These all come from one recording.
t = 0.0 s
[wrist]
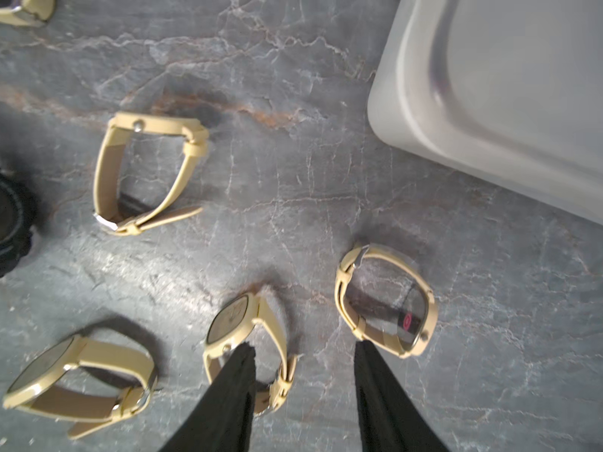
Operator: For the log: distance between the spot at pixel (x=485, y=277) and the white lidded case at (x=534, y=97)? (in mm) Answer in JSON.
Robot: {"value_mm": 133}
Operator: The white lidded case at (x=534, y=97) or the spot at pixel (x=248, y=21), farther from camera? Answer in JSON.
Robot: {"value": "spot at pixel (x=248, y=21)"}
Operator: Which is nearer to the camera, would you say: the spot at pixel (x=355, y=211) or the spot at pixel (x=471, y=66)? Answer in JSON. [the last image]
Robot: {"value": "spot at pixel (x=471, y=66)"}
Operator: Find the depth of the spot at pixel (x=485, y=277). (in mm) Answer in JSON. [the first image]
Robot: {"value_mm": 172}
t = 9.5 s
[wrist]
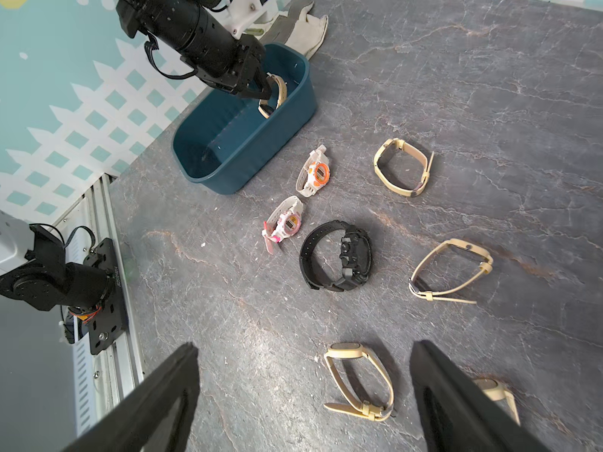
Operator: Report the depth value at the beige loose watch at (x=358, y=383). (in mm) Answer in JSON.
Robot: {"value_mm": 253}
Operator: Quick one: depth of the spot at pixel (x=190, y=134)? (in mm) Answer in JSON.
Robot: {"value_mm": 449}
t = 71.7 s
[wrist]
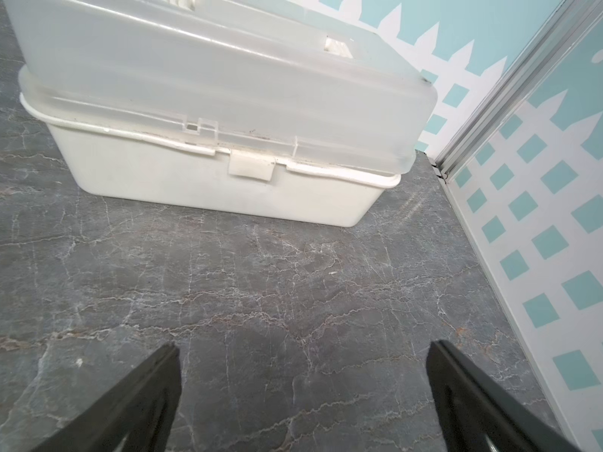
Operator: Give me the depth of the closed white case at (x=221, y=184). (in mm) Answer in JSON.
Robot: {"value_mm": 210}
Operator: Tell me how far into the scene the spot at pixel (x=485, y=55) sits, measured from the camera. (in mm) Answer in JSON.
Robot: {"value_mm": 387}
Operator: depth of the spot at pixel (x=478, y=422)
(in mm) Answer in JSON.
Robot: {"value_mm": 73}
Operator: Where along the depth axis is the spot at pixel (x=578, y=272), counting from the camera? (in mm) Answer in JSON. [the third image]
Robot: {"value_mm": 288}
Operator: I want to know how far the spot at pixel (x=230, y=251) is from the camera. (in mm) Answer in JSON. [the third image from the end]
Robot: {"value_mm": 159}
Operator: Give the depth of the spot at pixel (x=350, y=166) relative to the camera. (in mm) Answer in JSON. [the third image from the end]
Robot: {"value_mm": 152}
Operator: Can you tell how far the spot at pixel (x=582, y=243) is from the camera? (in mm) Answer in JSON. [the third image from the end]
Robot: {"value_mm": 170}
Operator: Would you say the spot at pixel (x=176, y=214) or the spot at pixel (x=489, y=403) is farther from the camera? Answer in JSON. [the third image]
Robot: {"value": "spot at pixel (x=176, y=214)"}
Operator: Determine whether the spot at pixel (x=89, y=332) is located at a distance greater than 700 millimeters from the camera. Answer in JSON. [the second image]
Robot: {"value": false}
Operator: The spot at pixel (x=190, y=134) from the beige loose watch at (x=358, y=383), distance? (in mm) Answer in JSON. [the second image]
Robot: {"value_mm": 437}
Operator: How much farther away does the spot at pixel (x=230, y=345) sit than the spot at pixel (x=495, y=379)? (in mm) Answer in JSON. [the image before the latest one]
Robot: {"value_mm": 109}
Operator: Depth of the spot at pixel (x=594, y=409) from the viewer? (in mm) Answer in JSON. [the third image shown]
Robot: {"value_mm": 258}
